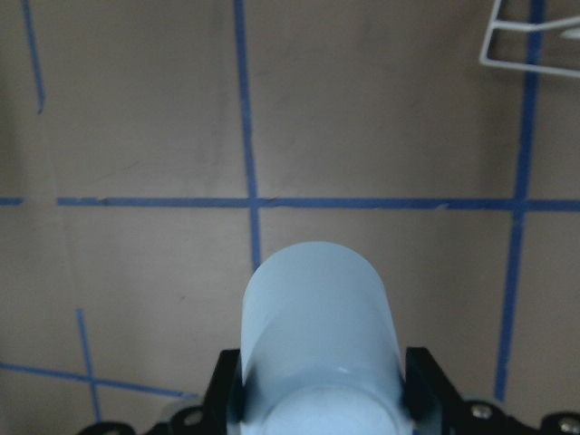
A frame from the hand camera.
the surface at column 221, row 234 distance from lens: 0.441 meters
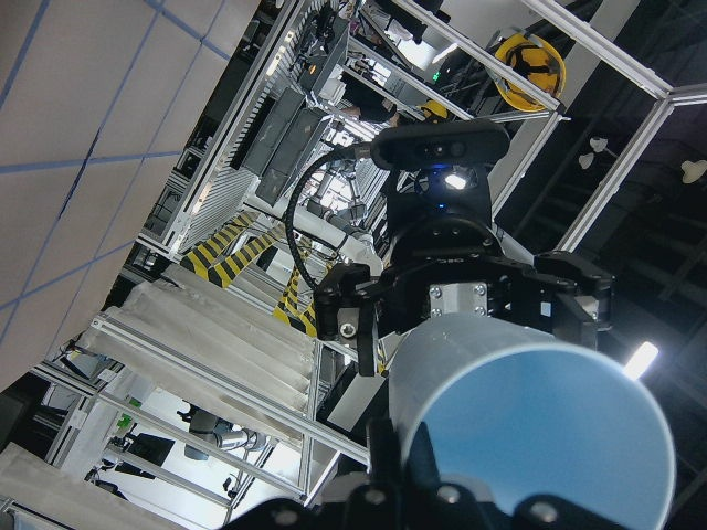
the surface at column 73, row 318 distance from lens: 1.117 meters
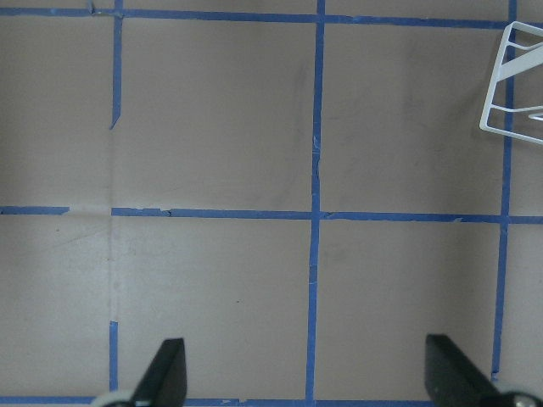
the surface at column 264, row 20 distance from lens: 0.478 meters
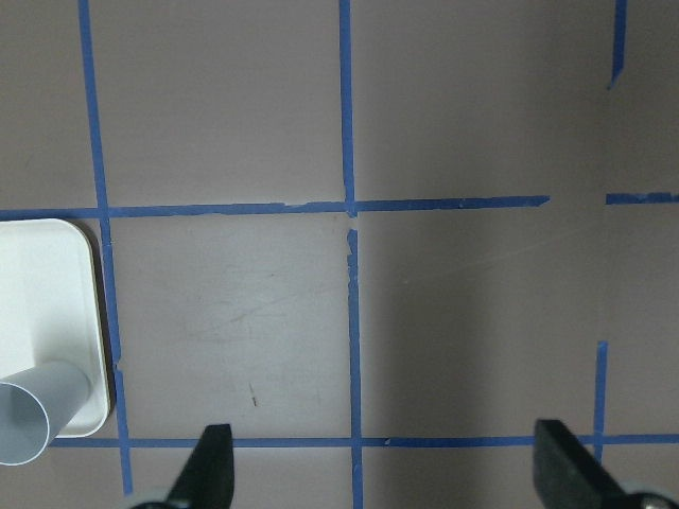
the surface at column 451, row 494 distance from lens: 0.507 meters
